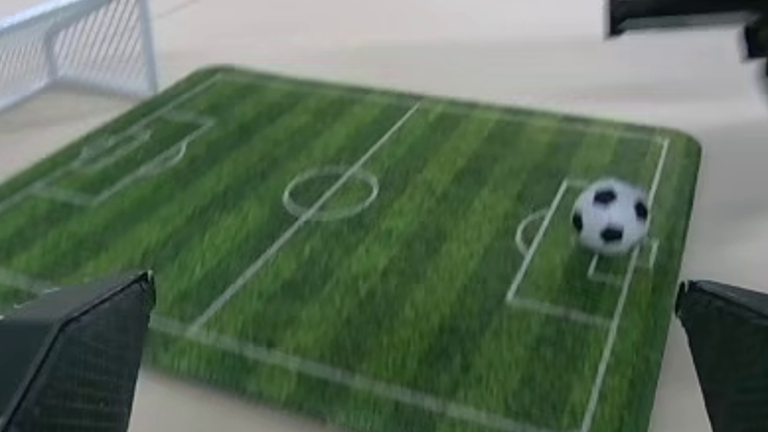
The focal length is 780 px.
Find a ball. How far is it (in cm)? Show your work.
Position in the image: (613, 212)
Edges: (576, 206), (647, 230)
Size in pixels = √((647 - 576)² + (230 - 206)²) = 75 px
True size ≈ 2.2 cm
Distance from the camera = focal length × true size / size in pixels = 780 × 2.2 / 75 = 22.9 cm
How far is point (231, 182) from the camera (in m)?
0.284
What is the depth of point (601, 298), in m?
0.215
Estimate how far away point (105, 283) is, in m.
0.092
